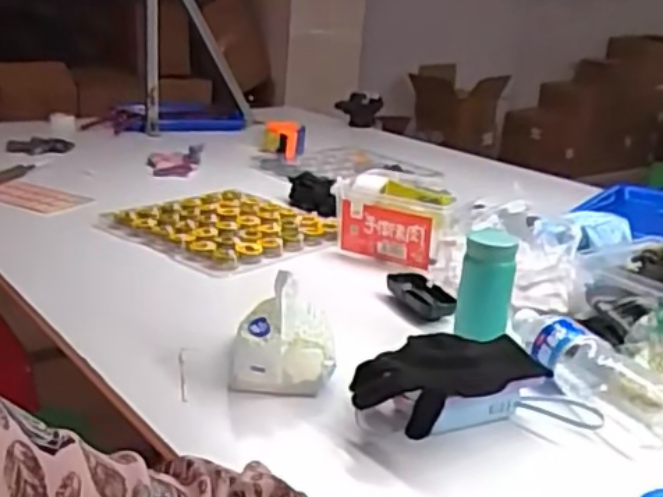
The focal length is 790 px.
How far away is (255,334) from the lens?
77.4 centimetres

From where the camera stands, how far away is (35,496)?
0.858ft

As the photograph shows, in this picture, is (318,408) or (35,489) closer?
(35,489)

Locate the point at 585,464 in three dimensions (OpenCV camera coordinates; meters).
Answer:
(0.230, 0.196, 0.734)

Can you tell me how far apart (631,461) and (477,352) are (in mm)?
164

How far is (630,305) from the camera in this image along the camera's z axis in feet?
2.946

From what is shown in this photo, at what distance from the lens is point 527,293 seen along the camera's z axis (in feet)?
3.360

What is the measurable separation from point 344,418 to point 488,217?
41.8cm

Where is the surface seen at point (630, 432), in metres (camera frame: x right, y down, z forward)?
(0.273, 0.169, 0.745)

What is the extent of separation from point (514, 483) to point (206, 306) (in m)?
0.511

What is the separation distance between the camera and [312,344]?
78.0cm

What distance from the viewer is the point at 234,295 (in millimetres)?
1080

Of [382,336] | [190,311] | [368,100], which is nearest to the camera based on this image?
[382,336]

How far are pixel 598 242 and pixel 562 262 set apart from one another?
179 millimetres

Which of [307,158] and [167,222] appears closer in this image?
[167,222]

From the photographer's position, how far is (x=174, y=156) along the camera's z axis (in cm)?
162.9

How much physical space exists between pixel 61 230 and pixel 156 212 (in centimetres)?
16.5

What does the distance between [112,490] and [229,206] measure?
101.0 cm

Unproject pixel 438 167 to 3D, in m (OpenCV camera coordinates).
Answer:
(0.251, -0.191, 1.917)

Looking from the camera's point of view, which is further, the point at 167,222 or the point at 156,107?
the point at 156,107

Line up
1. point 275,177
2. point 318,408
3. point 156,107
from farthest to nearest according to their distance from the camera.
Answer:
point 156,107
point 275,177
point 318,408

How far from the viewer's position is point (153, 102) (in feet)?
6.552

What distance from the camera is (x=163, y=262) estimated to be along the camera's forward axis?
1128mm
